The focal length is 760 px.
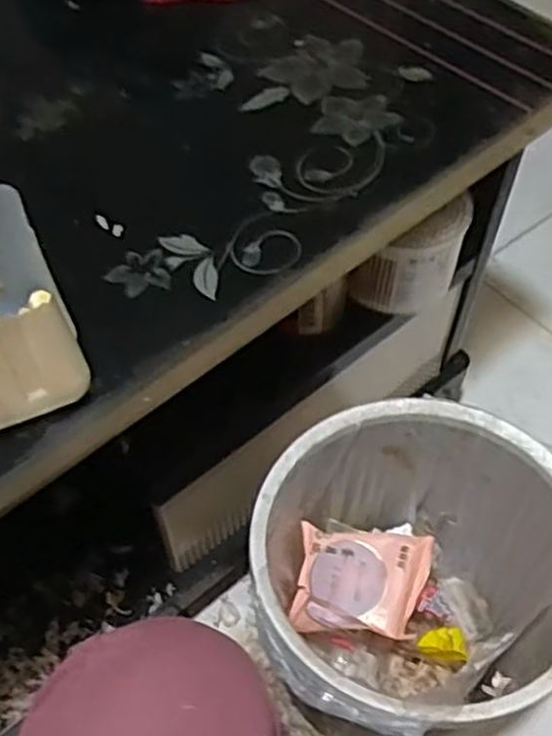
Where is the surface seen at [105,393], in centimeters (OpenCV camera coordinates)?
(-9.9, 1.7, 43.4)

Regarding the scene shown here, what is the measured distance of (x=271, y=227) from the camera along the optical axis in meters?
0.52

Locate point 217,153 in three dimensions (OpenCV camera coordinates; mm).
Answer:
(-43, -144, 565)

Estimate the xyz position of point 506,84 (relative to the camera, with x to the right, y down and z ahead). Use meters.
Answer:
(0.161, -0.194, 0.601)

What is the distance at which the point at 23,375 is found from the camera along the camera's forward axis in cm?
38.4

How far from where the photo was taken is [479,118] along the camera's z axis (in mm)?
573

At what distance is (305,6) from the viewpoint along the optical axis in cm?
67.9

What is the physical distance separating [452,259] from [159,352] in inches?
12.98

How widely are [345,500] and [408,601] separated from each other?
0.12 metres

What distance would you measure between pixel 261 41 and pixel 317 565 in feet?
1.39

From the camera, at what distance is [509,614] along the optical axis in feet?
2.19

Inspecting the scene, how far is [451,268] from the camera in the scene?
69.2cm

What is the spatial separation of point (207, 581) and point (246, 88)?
46.2cm

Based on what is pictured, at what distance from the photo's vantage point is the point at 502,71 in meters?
0.61

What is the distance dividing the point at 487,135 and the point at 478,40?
11.3 centimetres

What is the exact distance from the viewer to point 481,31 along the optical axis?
0.65 m

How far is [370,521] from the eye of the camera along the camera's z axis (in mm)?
730

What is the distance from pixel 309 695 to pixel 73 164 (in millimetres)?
411
